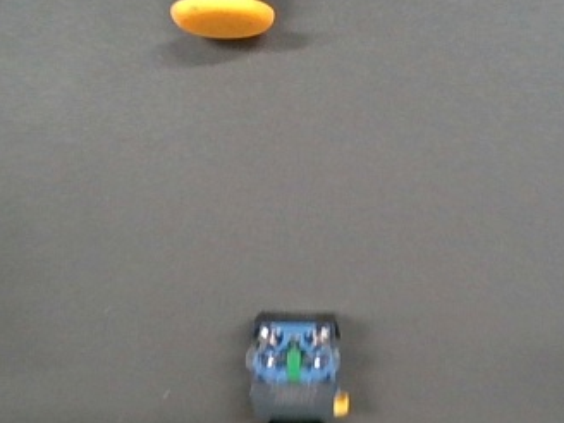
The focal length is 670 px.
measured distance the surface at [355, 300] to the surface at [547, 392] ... 9.3 centimetres
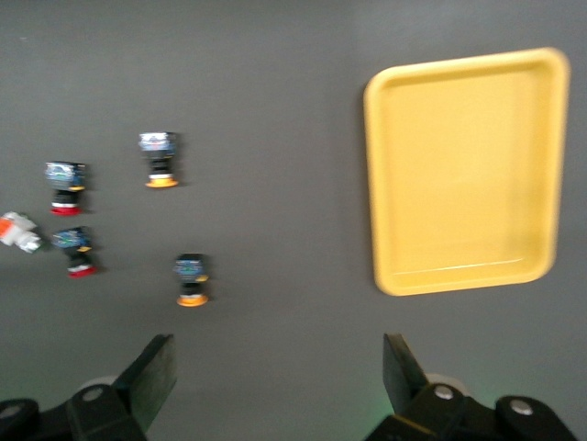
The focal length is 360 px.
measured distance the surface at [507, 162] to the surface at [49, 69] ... 67.0 centimetres
